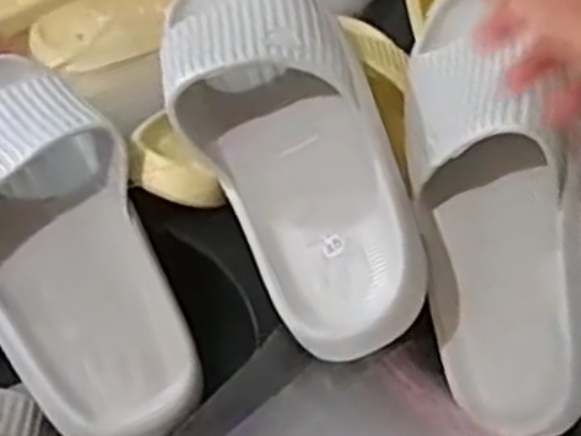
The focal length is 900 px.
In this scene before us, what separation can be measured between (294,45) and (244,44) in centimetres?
3.2

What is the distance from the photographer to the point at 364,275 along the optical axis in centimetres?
49.3

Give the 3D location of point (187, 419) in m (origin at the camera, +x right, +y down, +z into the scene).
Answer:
(-0.055, 0.109, 0.495)

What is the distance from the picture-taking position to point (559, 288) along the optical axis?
1.624 ft

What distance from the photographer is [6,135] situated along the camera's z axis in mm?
550

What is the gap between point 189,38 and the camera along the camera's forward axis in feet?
1.85

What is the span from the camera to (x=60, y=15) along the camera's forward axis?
2.621 ft

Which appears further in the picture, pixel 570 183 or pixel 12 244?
pixel 12 244

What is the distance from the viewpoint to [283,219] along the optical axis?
52.6 cm

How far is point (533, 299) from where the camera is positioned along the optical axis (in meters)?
0.51

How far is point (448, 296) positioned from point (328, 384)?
9.2 centimetres

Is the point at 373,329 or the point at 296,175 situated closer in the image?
the point at 373,329

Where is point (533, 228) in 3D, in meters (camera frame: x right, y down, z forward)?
(0.141, 0.006, 0.513)

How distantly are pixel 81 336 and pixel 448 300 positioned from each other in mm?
215

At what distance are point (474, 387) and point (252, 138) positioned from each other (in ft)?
0.66

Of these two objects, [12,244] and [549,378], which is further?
[12,244]

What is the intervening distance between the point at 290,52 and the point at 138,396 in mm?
209

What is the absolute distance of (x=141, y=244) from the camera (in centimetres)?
54.3

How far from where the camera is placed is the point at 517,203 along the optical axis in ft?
1.71

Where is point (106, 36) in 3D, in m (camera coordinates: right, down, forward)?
(-0.150, -0.149, 0.757)

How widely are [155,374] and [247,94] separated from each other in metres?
0.19
